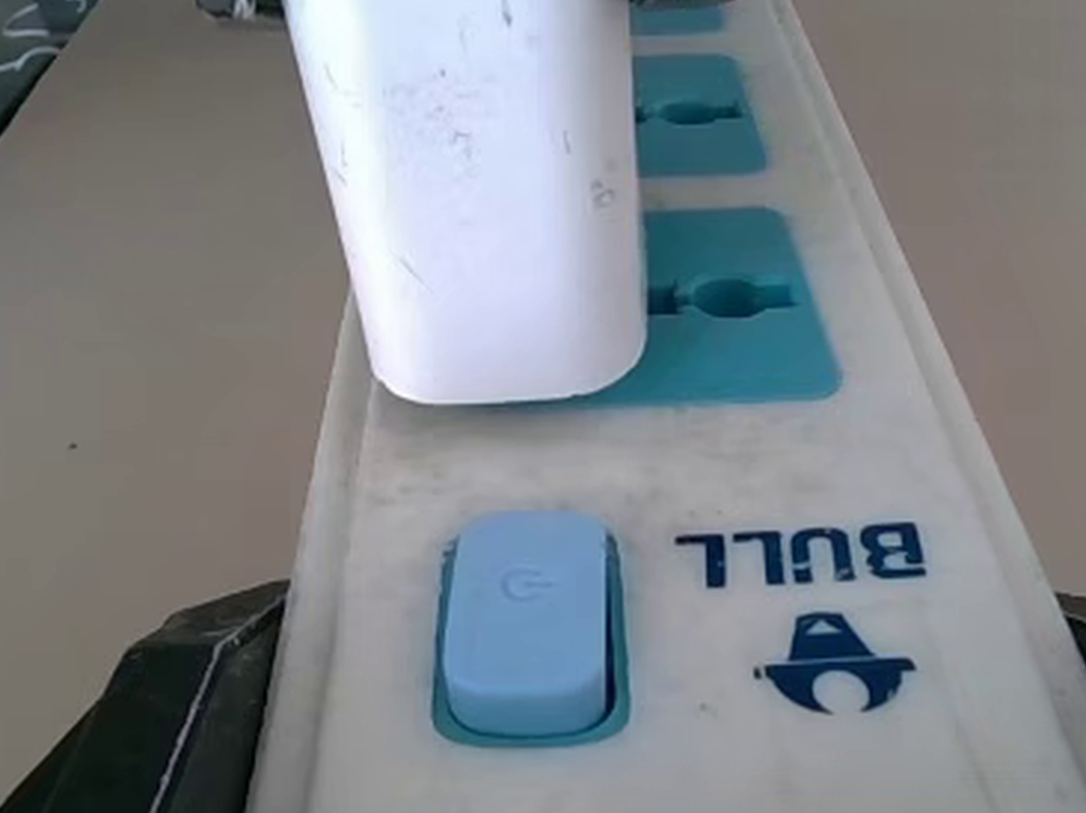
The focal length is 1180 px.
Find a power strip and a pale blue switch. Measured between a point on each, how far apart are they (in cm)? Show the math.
Power strip: pixel (844, 793), depth ≈ 7.1 cm
Pale blue switch: pixel (526, 600), depth ≈ 7.9 cm
Gap across the image ≈ 2.3 cm
Depth gap = 7.9 - 7.1 = 0.8 cm
Straight-line distance = √(gap across the image² + depth gap²) = √(2.3² + 0.8²) = 2.4 cm
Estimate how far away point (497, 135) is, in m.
0.080
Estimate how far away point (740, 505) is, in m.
0.089
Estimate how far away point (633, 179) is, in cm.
8.9
